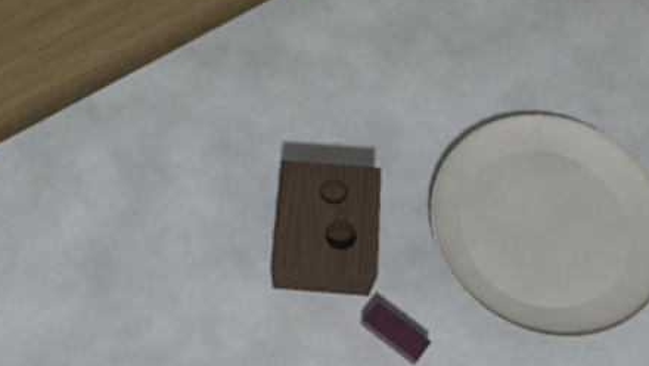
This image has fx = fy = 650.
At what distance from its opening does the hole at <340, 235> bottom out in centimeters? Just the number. 2.2
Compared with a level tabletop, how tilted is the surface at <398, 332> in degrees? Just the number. 0
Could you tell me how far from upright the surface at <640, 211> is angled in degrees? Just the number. 69
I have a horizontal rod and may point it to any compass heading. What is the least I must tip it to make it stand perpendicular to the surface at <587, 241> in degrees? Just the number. 90
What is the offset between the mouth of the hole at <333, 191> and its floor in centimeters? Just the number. 1.2
